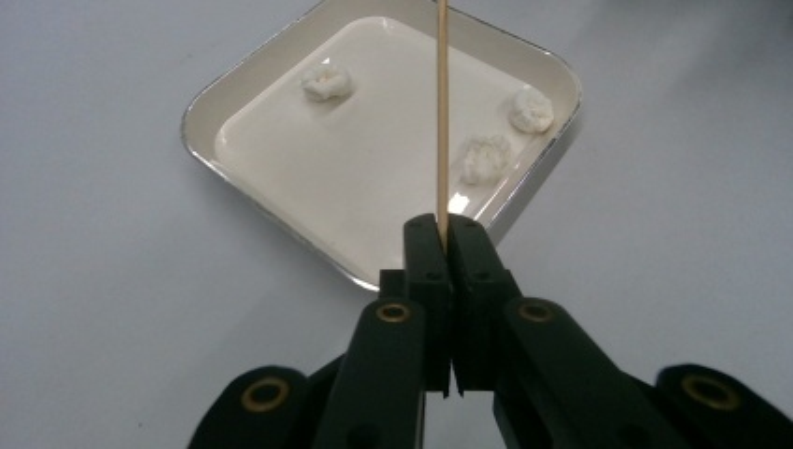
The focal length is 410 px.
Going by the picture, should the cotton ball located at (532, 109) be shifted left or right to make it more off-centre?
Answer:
right
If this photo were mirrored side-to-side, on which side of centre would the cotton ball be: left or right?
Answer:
left
